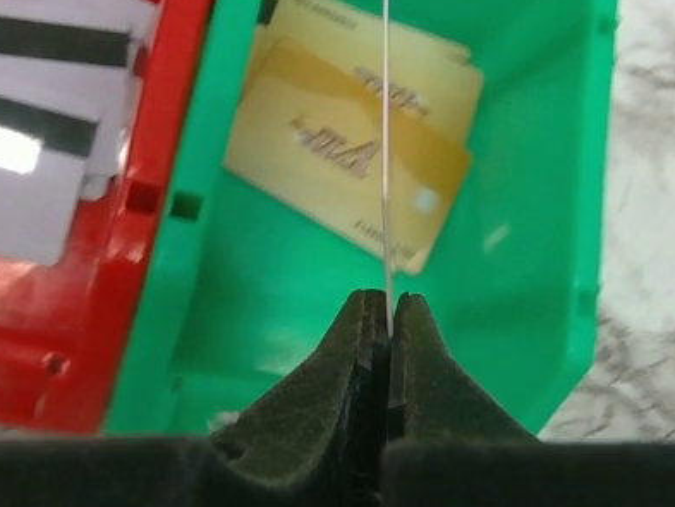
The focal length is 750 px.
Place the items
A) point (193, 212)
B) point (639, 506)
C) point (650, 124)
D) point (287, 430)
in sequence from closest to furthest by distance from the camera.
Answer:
point (639, 506), point (287, 430), point (193, 212), point (650, 124)

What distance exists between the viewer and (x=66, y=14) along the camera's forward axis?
0.808ft

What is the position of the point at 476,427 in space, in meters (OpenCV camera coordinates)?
(0.015, 0.019, 0.081)

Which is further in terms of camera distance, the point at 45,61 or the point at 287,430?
the point at 45,61

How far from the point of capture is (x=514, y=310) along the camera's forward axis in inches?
9.01

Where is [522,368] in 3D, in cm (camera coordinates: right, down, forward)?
(5.5, 3.4, 21.7)

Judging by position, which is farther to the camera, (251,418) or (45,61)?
(45,61)

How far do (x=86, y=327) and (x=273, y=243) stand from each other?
0.292ft

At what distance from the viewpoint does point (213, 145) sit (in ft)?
0.60

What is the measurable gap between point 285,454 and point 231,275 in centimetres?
18.4

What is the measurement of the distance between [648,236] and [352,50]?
15.0 cm

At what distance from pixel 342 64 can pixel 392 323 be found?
170mm

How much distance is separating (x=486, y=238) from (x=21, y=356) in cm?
14.7

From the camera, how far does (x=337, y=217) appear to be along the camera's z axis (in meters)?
0.27

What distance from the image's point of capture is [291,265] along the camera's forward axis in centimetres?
26.2

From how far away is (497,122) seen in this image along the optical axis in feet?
0.89

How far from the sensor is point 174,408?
200mm

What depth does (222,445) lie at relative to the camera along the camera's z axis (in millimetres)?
79

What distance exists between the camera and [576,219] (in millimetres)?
209

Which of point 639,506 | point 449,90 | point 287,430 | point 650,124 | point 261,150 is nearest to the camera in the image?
point 639,506

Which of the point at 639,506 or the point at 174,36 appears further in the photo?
the point at 174,36

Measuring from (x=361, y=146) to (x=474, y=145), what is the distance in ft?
0.15

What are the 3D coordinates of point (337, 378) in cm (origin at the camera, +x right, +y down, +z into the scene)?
(0.0, 1.6, 9.8)
